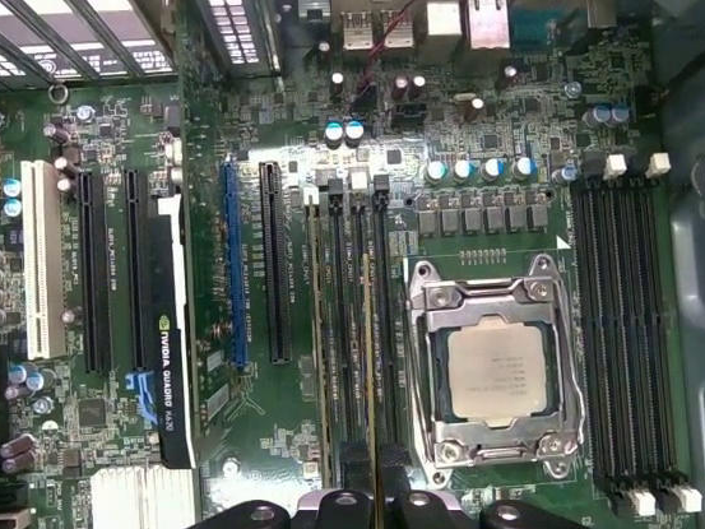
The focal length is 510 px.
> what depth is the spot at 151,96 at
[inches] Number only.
9.2
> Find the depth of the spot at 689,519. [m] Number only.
0.234
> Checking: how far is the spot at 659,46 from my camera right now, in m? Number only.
0.242
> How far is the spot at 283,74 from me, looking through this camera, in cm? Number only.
23.8
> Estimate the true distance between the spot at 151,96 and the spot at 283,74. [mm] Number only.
63
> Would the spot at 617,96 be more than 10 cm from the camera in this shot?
yes
